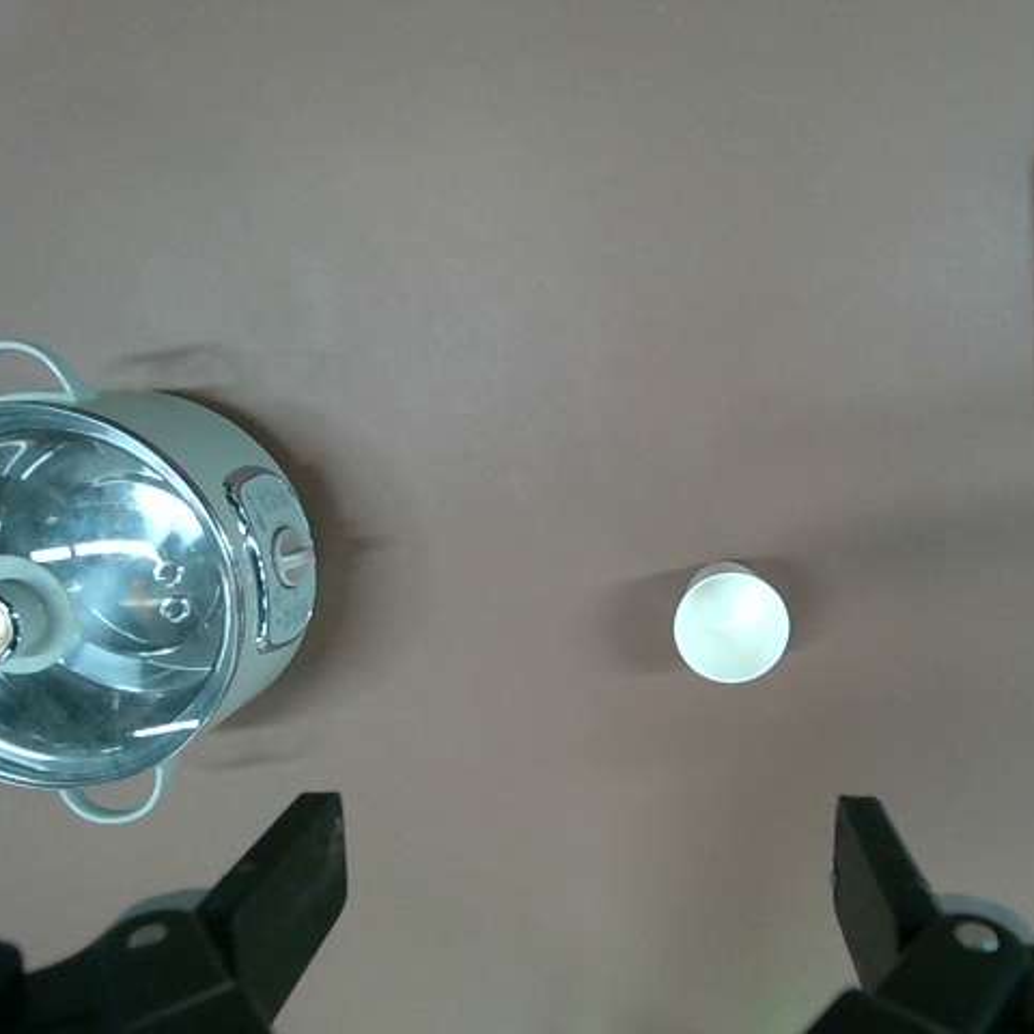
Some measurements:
- Does moving the cup to the image centre require increasing its x-coordinate?
- No.
- Would the centre of the photo get closer to the cup if the cup were nudged slightly leftward?
- Yes.
